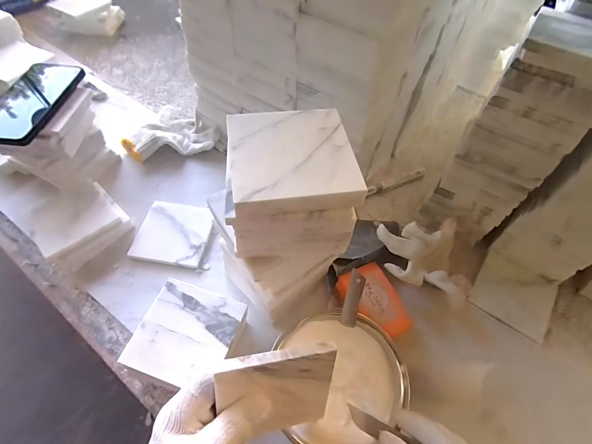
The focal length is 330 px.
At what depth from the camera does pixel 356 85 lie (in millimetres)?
364

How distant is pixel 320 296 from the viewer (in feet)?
1.48

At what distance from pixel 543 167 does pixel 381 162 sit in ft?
0.88

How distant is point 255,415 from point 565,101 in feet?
1.38

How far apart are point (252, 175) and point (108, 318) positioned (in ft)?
1.05

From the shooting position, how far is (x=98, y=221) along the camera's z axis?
464mm

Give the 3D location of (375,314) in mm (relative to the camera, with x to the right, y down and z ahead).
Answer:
(99, 114, 409)

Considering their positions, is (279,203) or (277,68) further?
(277,68)

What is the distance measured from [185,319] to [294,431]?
162 millimetres

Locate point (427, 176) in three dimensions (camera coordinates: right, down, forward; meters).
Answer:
(0.250, -0.087, 0.625)

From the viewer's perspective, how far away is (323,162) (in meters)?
0.26

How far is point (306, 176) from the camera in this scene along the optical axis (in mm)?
251

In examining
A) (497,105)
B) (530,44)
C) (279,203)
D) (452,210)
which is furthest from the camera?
(452,210)

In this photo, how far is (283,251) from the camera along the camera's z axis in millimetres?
299

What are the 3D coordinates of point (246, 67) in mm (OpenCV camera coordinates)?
(-67, -208, 446)

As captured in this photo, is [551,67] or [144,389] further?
[144,389]

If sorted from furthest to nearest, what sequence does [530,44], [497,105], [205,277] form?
[205,277]
[497,105]
[530,44]

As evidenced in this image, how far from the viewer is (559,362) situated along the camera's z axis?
42.4 cm

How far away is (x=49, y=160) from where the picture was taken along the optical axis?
494 mm

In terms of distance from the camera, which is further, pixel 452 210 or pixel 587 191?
pixel 452 210

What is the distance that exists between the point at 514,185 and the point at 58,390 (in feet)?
4.70

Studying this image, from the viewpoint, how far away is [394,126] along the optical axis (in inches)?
21.62

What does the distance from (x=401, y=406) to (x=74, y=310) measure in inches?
16.64
